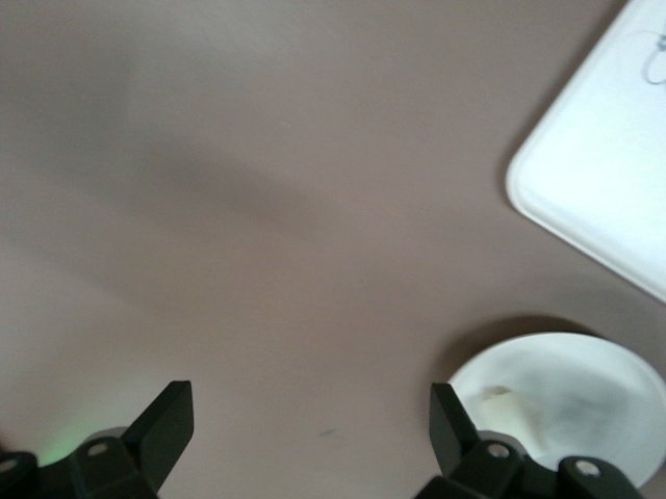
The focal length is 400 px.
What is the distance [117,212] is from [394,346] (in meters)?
0.293

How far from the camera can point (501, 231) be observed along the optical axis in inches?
13.17

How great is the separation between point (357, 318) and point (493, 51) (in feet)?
0.806

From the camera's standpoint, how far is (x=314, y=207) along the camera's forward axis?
0.352m

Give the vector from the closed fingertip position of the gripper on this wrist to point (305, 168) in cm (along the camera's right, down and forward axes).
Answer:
(-1.6, -13.4, 17.8)

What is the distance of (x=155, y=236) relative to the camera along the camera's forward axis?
0.383 meters

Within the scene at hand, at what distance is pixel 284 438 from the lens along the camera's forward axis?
1.424 ft

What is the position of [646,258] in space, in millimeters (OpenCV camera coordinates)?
(248, 3, 320)

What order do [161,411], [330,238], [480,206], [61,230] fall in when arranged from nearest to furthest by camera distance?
[161,411]
[480,206]
[330,238]
[61,230]

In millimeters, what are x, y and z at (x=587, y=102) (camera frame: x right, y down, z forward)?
(184, -111, 293)

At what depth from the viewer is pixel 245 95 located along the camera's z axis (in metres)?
0.331

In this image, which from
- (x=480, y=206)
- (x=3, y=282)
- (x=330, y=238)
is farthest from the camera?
(x=3, y=282)

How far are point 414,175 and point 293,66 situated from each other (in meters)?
0.130

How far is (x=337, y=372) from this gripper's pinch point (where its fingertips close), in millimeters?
241

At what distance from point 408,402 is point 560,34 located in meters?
0.337

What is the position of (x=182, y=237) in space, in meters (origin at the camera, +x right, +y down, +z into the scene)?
(-0.145, -0.016, 0.379)

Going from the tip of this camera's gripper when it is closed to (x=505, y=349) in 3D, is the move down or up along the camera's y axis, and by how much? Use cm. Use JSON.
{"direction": "down", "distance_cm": 2.4}

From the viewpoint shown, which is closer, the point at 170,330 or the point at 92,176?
the point at 92,176

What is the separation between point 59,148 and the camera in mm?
370

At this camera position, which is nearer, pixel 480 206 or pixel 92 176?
pixel 480 206

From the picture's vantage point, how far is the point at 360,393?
1.320ft

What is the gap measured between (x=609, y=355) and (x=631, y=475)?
12.9 centimetres

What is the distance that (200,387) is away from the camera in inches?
16.91

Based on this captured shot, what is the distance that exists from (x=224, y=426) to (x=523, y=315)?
13.03 inches

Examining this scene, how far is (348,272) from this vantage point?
36.6cm

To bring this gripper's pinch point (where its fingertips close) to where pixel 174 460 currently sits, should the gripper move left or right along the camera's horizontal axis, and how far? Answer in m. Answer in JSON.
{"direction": "left", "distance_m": 0.044}

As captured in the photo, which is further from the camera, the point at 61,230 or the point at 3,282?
the point at 3,282
